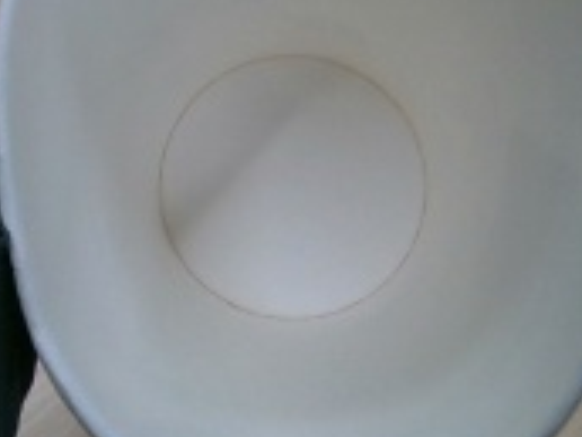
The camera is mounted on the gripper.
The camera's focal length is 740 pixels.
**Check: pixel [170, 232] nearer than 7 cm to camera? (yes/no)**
No

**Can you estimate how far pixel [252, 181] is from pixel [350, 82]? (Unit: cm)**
2.5

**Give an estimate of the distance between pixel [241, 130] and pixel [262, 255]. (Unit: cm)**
2.3

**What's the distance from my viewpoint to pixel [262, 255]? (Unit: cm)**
13.3

